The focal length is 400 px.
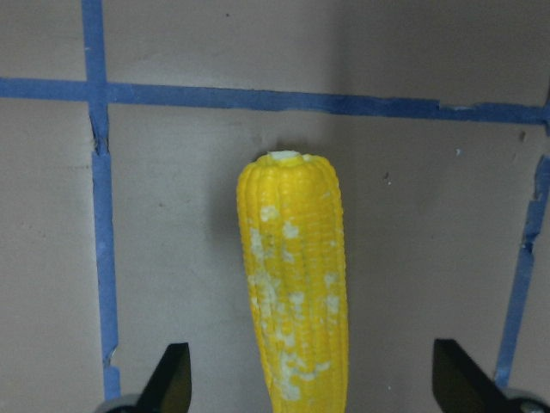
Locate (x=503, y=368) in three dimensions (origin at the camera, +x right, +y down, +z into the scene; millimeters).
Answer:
(141, 100, 247)

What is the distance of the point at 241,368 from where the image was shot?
0.242 meters

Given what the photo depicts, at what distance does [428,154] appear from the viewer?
21.2cm

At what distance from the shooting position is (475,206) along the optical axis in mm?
221

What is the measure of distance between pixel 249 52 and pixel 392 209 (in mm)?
112

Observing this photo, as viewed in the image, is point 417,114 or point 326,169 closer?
point 326,169

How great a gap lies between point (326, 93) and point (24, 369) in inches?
9.39

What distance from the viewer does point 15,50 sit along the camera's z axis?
194 mm

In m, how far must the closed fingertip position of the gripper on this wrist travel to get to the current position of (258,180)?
0.075

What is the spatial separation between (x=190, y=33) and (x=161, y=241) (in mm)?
109

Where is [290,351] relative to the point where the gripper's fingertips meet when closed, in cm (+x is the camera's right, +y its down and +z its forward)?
(-0.6, 1.0, 2.7)

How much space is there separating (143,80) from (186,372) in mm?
139

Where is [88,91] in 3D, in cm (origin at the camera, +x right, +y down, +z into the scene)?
(-9.5, -5.8, 20.0)

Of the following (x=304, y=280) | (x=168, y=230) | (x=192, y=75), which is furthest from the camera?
(x=168, y=230)

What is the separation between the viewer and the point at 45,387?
0.242 metres

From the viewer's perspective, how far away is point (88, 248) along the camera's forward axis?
22.1 centimetres

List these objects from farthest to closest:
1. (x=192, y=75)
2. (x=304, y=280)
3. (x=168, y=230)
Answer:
(x=168, y=230), (x=192, y=75), (x=304, y=280)

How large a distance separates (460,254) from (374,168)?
7.2cm

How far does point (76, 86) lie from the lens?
0.199m

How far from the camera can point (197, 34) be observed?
7.67 inches

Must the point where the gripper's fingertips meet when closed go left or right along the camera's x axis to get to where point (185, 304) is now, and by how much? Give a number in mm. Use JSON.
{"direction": "left", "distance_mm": 66}

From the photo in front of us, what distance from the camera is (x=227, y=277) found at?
8.95 inches

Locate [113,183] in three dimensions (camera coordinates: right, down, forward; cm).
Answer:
(-8.7, -1.3, 21.2)

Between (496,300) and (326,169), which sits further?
(496,300)

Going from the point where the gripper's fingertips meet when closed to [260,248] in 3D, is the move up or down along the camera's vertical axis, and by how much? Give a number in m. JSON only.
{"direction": "up", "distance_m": 0.040}

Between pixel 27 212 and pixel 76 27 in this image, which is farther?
pixel 27 212
